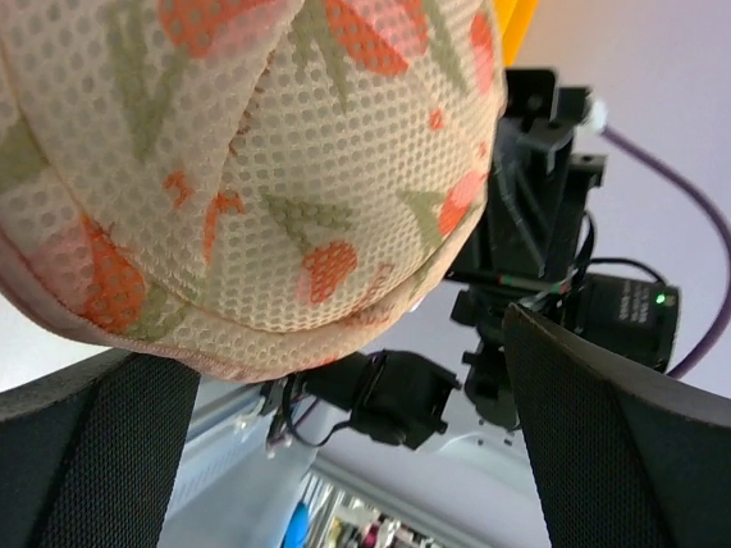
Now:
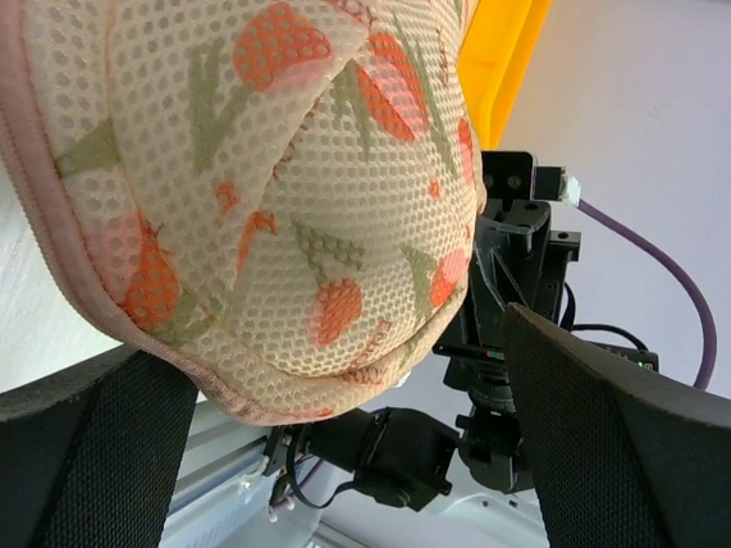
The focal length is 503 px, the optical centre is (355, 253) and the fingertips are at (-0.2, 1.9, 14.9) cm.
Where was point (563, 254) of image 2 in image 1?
[586, 179]
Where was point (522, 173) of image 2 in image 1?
[544, 93]
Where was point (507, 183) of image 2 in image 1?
[527, 104]
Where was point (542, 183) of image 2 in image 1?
[564, 104]
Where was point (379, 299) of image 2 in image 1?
[376, 247]
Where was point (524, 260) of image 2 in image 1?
[544, 181]
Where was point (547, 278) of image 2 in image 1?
[568, 202]
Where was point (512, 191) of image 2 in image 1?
[532, 112]
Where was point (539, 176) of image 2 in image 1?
[562, 97]
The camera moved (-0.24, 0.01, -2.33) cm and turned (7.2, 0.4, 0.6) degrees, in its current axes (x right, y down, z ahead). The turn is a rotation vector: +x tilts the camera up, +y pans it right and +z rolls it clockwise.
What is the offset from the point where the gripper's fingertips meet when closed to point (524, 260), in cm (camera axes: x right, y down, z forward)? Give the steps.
In image 1: (544, 181)
Lens distortion: too large to triangulate
Depth by eye ~ 27.2 cm
Right of the camera = (x - centre x) * depth / focal length = (524 - 355) * 27.2 / 503 = 9.1 cm
Down from the camera = (y - centre y) * depth / focal length = (260 - 253) * 27.2 / 503 = 0.4 cm
Offset = (right, down, depth) - fingertips = (9.1, 0.4, 27.2) - (-0.2, 1.9, 14.9) = (9.3, -1.5, 12.3) cm
Between the fingers? no
